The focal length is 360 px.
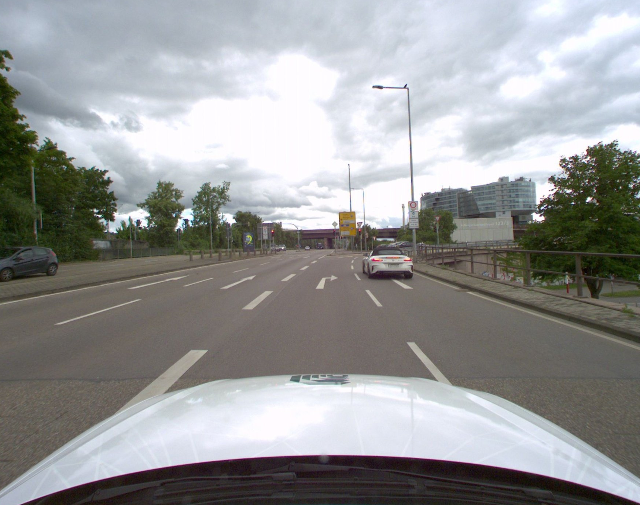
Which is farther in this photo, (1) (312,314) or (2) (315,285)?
(2) (315,285)

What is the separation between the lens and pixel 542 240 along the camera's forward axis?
28.0 metres

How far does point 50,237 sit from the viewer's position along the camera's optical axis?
25.4 metres

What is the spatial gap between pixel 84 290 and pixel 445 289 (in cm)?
1186

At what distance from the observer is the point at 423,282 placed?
1356 centimetres

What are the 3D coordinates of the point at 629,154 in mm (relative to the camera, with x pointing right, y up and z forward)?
(21552, 6774, 25007)

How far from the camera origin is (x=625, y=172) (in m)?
24.6

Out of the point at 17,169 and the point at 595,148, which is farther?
the point at 595,148

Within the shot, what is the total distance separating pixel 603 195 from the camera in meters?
24.6

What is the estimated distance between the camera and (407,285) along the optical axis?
492 inches

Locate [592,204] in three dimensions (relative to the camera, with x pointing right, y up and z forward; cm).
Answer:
(1924, 336, 2537)

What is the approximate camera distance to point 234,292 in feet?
36.3

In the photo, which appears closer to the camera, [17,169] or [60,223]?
[17,169]

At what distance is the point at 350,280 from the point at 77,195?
24.7 m

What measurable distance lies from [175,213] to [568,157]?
4647 cm

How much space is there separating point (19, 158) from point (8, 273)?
6573 mm

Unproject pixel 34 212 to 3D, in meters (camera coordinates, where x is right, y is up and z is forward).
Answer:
(-19.27, 2.66, 23.53)

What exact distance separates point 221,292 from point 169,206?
132 feet

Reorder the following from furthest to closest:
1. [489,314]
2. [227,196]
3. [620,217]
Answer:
[227,196], [620,217], [489,314]

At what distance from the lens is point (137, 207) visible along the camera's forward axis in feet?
155

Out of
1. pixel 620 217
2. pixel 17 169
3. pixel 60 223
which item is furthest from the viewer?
pixel 60 223

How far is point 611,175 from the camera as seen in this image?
2389cm

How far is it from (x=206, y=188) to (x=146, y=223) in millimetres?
21596
